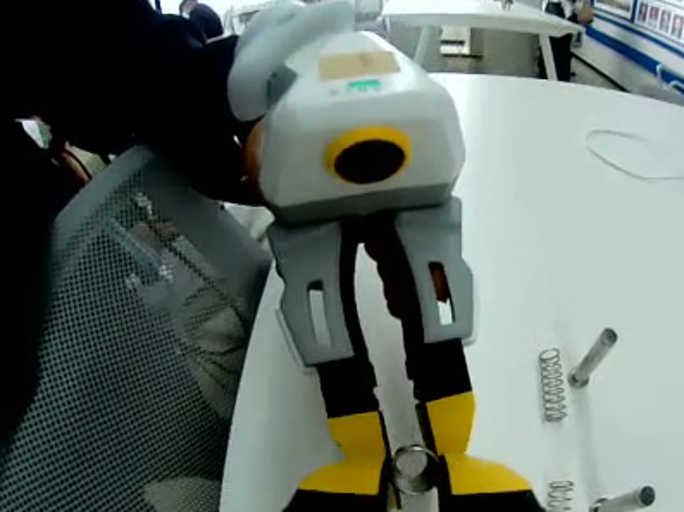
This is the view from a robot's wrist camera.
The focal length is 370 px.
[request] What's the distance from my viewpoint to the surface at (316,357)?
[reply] about 13.9 centimetres
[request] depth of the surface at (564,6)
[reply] about 177.9 centimetres
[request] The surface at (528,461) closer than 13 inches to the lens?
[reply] yes
